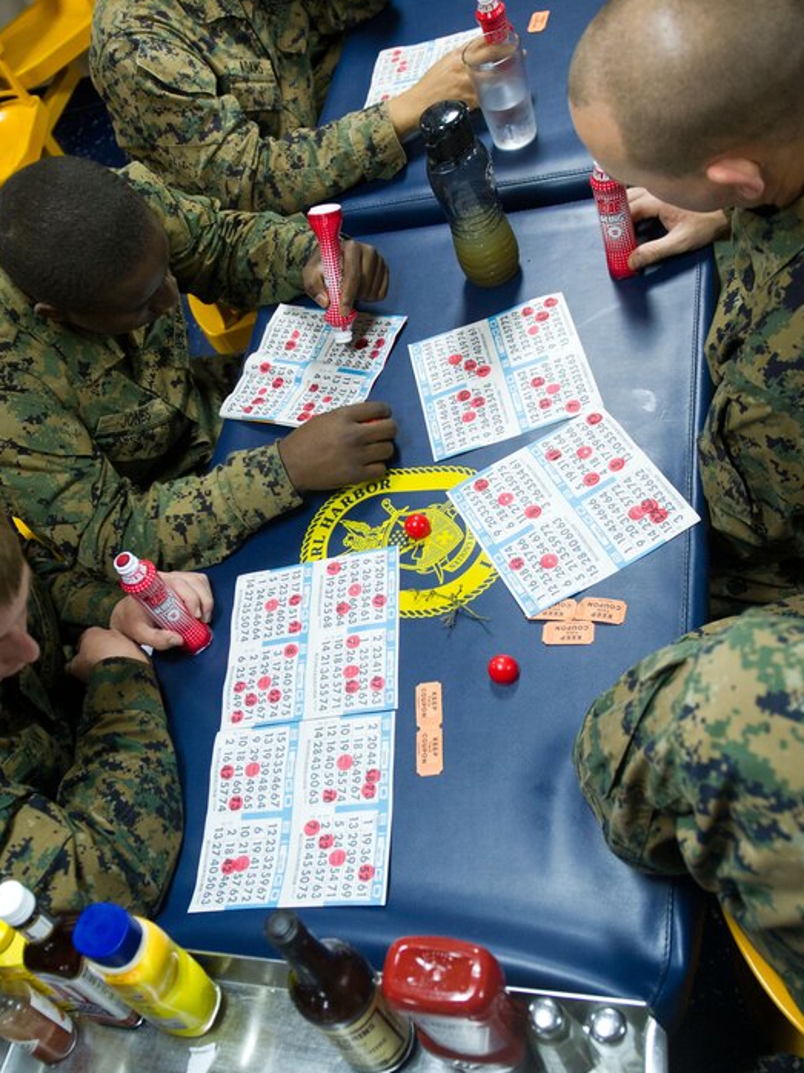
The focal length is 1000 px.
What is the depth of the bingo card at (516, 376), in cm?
174.5
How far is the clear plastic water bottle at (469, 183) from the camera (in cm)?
180.6
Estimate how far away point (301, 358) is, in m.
1.967
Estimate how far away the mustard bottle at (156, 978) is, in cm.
116.4
